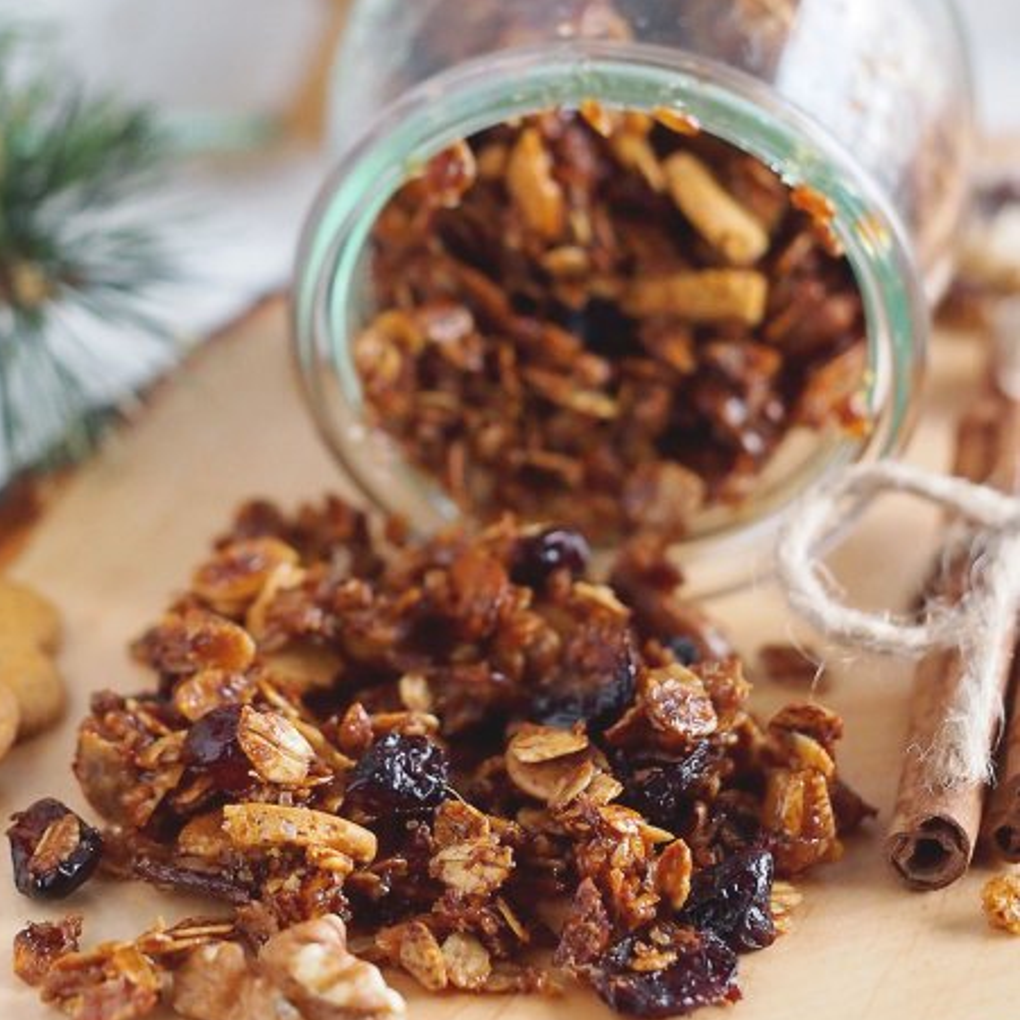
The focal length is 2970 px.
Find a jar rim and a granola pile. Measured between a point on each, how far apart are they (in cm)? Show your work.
Jar rim: at (623, 91), depth ≈ 45.2 cm
Granola pile: at (435, 792), depth ≈ 42.0 cm
Gap in the image plane ≈ 10.8 cm
Depth gap = 45.2 − 42.0 = 3.2 cm
Distance = √(gap in the image plane² + depth gap²) = √(10.8² + 3.2²) = 11.3 cm
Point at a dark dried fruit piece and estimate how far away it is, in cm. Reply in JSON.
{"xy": [668, 980], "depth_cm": 40.3}
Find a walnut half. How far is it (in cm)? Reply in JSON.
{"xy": [299, 1007], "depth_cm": 39.1}
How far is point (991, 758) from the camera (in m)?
0.431
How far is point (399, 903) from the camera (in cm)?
41.6
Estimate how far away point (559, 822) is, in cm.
41.7
